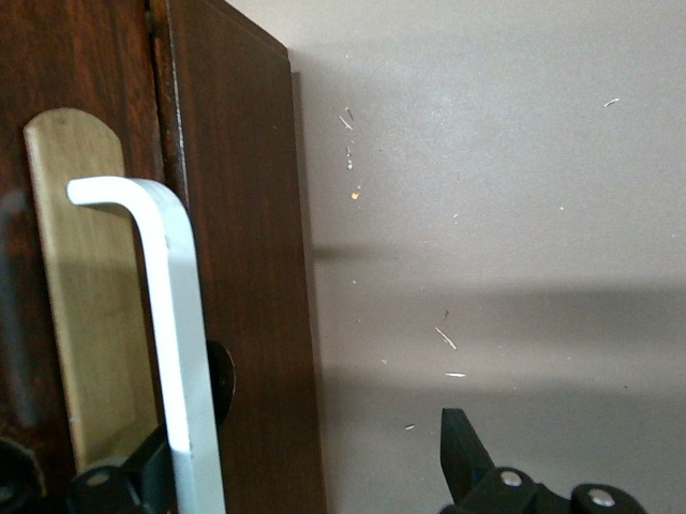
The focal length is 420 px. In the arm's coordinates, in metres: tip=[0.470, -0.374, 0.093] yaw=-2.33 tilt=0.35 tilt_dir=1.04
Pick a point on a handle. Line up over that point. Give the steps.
Handle: pixel (176, 353)
Where the gripper would land: (385, 334)
Offset right in the picture ≈ -0.021 m
Offset up in the picture ≈ 0.045 m, ignoring height (the point only appears below the landing spot because of the viewpoint)
Picture right, in the arm's axes = (cos(yaw), sin(yaw)) = (cos(-2.33), sin(-2.33)) = (-0.688, -0.725)
Picture up, in the arm's axes = (-sin(yaw), cos(yaw)) = (0.725, -0.688)
Move = offset right × picture right + offset up × picture up = -0.021 × (-0.688, -0.725) + 0.045 × (0.725, -0.688) = (0.047, -0.016) m
Target = tip + move = (0.470, -0.374) + (0.047, -0.016) = (0.517, -0.390) m
Length of the move = √(0.047² + (-0.016)²) = 0.050 m
Lined up before moving (within 0.02 m)? 0.050 ≥ 0.02, so no
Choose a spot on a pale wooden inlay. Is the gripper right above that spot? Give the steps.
Pale wooden inlay: pixel (90, 300)
Where the gripper would land: (385, 334)
Offset right in the picture ≈ -0.050 m
Offset up in the picture ≈ 0.059 m
Picture right, in the arm's axes = (cos(yaw), sin(yaw)) = (cos(-2.33), sin(-2.33)) = (-0.688, -0.725)
Picture up, in the arm's axes = (-sin(yaw), cos(yaw)) = (0.725, -0.688)
Move = offset right × picture right + offset up × picture up = -0.050 × (-0.688, -0.725) + 0.059 × (0.725, -0.688) = (0.077, -0.004) m
Target = tip + move = (0.470, -0.374) + (0.077, -0.004) = (0.547, -0.378) m
Length of the move = √(0.077² + (-0.004)²) = 0.077 m
Lined up (within 0.02 m)? 0.077 ≥ 0.02, so no
